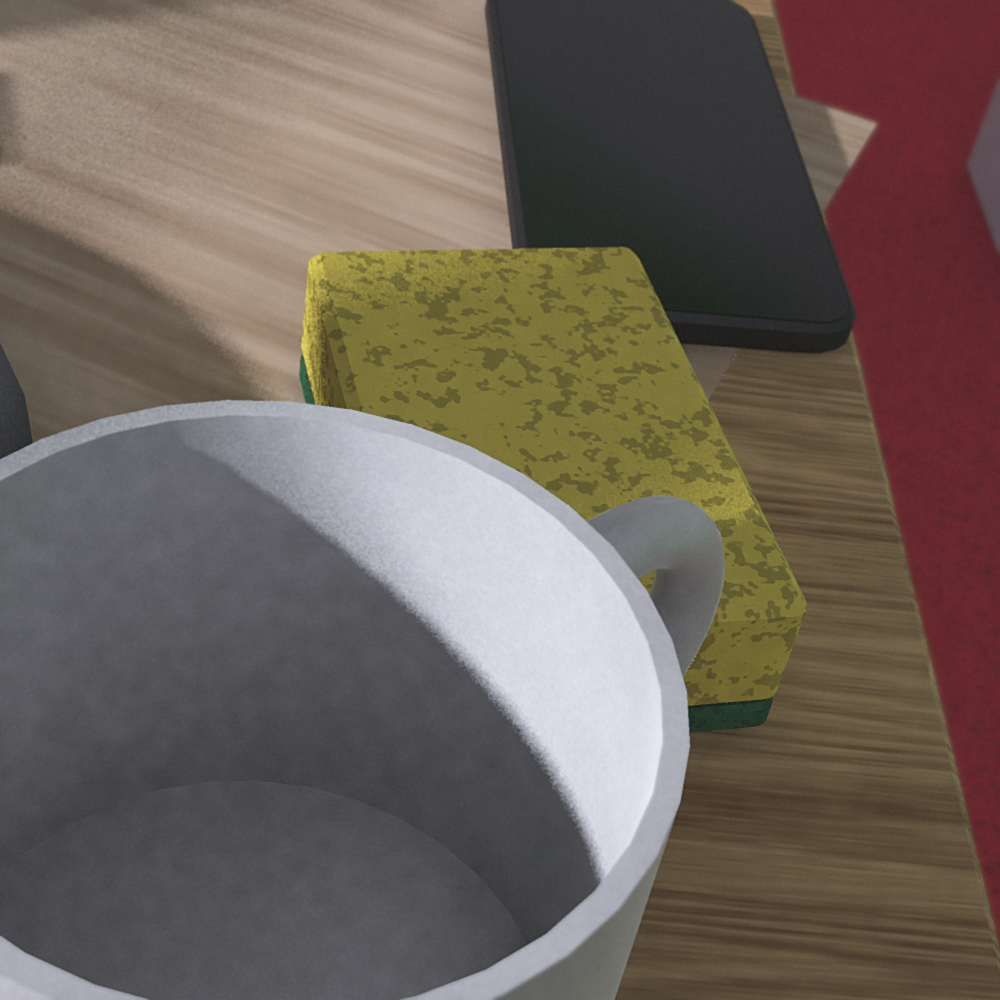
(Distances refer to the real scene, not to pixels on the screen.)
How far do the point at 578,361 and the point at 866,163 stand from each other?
5.613ft

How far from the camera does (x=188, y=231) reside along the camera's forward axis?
38.6cm

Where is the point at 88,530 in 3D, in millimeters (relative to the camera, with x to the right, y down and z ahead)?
(-52, 4, 228)

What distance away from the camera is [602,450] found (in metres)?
0.305

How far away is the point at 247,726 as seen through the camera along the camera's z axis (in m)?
0.266

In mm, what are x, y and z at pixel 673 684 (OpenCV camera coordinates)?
(19, 21, 202)

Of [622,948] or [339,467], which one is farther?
[339,467]

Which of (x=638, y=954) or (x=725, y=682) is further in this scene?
(x=725, y=682)

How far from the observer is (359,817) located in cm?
27.2

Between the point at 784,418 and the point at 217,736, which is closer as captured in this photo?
the point at 217,736

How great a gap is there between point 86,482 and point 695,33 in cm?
29.4

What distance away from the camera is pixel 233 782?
274 millimetres

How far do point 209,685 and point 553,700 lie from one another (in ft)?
0.178

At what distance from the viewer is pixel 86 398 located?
341mm

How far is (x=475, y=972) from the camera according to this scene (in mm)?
255

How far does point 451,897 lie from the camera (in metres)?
0.264

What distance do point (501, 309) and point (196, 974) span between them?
136mm

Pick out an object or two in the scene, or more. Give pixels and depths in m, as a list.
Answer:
- phone [667, 163]: 0.420 m
